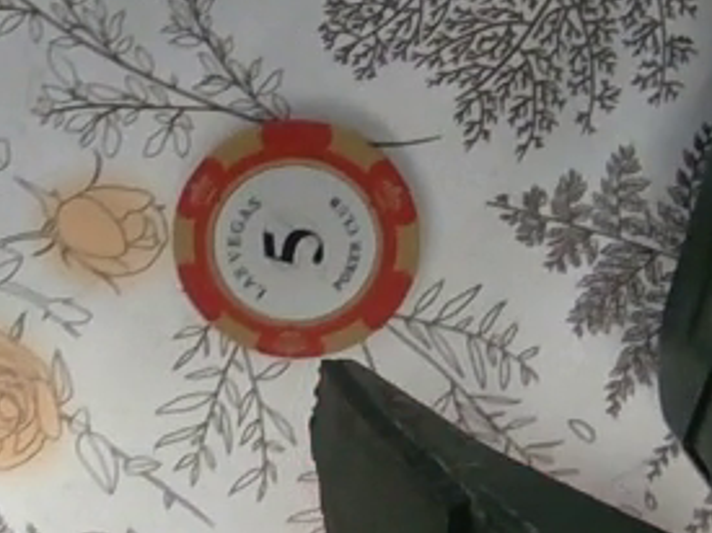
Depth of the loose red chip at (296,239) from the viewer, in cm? 18.6 cm
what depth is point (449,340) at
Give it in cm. 19.3 cm
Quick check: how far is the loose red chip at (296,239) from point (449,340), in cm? 3.0 cm
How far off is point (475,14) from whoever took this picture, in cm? 17.9 cm
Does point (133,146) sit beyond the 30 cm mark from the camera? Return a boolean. false
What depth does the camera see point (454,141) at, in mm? 184 mm
